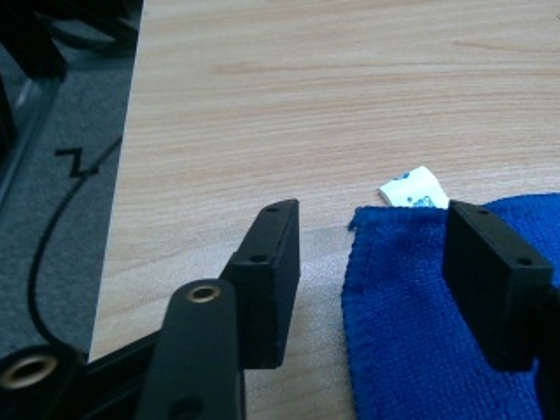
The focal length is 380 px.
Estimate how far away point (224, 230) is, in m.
0.131
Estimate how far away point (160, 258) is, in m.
0.125
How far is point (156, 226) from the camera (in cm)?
13.1
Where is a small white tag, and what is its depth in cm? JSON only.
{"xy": [413, 189], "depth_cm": 13.8}
